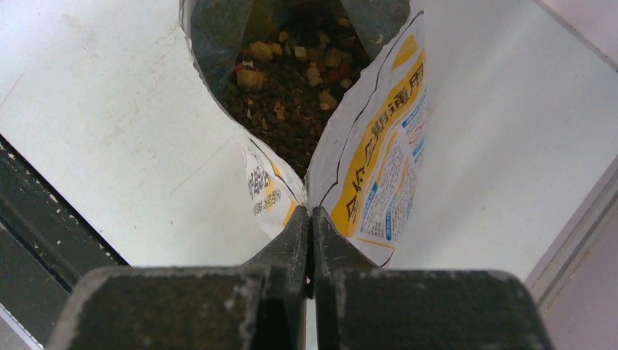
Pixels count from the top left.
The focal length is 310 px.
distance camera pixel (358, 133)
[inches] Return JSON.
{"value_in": 6.9}
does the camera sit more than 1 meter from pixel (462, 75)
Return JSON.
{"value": false}
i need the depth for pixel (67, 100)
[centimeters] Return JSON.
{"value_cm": 41.4}
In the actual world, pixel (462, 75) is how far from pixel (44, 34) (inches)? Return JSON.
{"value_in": 23.5}
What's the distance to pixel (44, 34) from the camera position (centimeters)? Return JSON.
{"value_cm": 42.6}
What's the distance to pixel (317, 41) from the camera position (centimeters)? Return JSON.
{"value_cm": 31.7}
